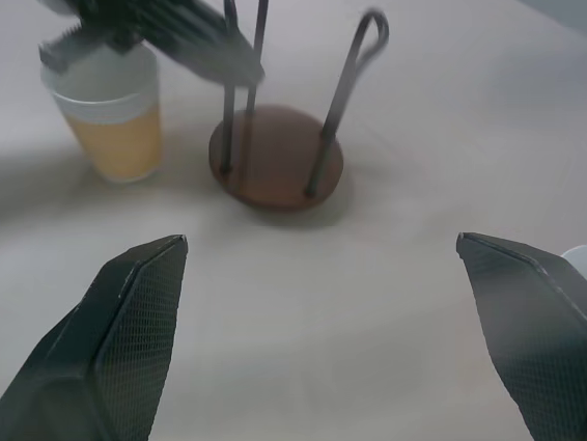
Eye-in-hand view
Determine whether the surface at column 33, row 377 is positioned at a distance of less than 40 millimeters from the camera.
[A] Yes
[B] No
B
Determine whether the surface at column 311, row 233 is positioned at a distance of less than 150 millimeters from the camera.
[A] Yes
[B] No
B
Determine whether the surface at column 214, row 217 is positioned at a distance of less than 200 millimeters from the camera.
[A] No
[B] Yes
A
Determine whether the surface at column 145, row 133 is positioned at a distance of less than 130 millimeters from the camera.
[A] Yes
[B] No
B
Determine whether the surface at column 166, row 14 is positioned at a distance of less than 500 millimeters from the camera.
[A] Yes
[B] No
A
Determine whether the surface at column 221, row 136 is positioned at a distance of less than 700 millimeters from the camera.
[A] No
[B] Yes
B
